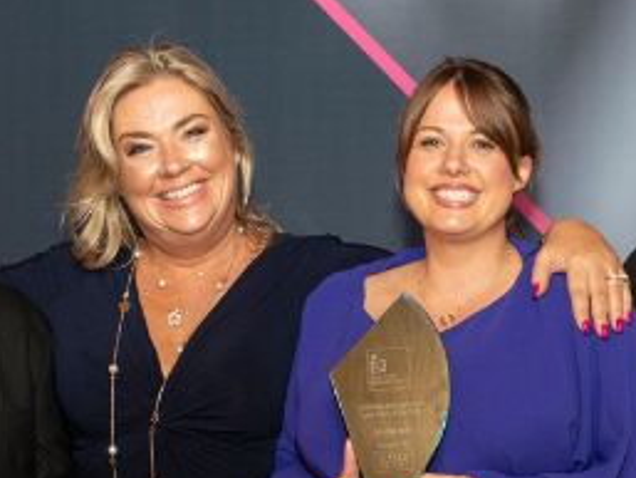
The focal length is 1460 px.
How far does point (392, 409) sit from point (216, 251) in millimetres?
844

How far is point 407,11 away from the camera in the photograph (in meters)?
3.77

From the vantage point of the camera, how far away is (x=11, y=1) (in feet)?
13.1

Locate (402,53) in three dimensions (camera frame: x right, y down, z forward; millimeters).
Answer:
(220, -480, 3777)

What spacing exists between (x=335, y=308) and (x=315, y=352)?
0.09 m

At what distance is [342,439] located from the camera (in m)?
2.48

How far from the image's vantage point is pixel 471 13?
3.73 meters

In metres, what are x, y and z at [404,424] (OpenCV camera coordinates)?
(0.14, 0.29, 2.29)

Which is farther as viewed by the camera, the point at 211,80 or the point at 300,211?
the point at 300,211

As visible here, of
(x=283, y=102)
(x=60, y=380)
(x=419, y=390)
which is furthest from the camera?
(x=283, y=102)

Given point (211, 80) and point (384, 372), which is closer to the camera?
point (384, 372)

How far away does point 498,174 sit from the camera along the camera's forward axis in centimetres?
251

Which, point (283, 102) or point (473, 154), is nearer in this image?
point (473, 154)

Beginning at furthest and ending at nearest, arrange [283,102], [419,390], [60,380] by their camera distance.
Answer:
1. [283,102]
2. [60,380]
3. [419,390]

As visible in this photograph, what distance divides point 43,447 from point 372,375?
0.87 meters

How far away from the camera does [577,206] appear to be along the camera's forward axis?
372 cm

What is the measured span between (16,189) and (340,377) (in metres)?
1.86

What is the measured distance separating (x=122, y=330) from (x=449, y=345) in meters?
0.77

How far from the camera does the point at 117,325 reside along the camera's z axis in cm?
292

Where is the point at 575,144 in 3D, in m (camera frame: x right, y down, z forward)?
(0.66, -0.24, 3.69)

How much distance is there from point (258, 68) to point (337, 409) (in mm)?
1564

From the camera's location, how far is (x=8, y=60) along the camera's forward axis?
400 centimetres

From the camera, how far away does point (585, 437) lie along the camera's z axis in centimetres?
236
